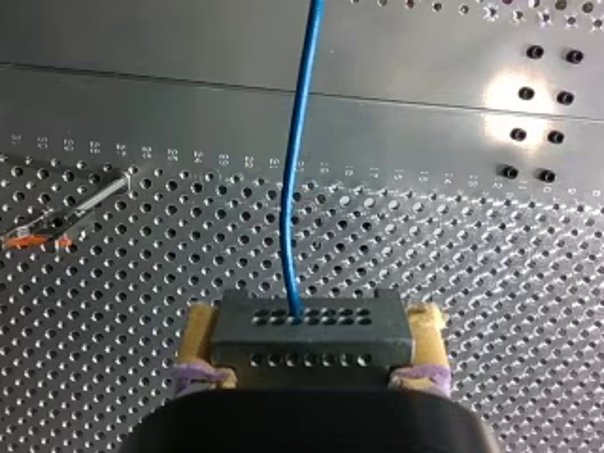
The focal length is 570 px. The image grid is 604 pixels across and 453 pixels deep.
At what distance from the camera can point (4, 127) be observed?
427mm

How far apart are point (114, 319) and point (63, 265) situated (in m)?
0.061

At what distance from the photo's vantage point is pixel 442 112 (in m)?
0.433

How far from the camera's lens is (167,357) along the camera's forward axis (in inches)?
19.32

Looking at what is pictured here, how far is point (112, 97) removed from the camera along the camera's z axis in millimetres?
424

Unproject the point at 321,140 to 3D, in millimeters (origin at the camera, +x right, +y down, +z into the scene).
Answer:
(15, -66, 436)

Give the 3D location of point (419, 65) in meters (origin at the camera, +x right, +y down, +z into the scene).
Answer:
(0.087, -0.119, 0.424)

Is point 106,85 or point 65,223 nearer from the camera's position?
point 65,223

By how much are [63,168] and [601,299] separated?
449mm

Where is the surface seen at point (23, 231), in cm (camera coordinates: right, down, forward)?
(-15.0, 0.3, 30.8)

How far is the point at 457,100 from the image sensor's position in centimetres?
43.2

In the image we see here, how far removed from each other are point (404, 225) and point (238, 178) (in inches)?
5.44

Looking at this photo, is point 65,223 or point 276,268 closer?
point 65,223

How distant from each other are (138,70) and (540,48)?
294 mm

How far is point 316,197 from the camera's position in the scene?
17.64 inches

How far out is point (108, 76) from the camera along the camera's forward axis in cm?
42.1

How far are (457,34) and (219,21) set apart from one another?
0.565ft

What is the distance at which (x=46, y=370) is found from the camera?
49.3cm

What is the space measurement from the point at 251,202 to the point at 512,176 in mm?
206

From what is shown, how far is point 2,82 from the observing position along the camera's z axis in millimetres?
419

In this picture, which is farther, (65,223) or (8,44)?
(8,44)
